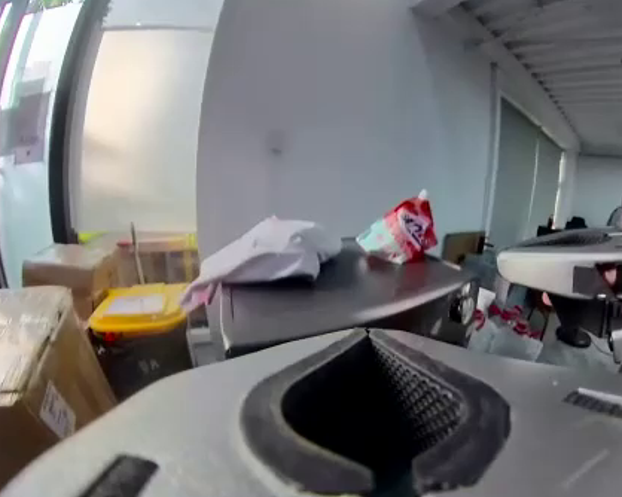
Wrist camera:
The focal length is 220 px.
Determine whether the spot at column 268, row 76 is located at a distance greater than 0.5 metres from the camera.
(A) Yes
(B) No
(A) Yes
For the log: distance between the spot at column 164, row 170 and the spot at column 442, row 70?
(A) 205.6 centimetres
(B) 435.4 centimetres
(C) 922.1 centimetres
(A) 205.6 centimetres
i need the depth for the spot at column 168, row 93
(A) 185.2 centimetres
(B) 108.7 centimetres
(B) 108.7 centimetres
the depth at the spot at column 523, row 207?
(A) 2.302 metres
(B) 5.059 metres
(A) 2.302 metres
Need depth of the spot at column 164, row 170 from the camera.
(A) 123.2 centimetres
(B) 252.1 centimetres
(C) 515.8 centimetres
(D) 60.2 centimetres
(A) 123.2 centimetres
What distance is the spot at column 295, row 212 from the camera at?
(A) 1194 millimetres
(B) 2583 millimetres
(A) 1194 millimetres
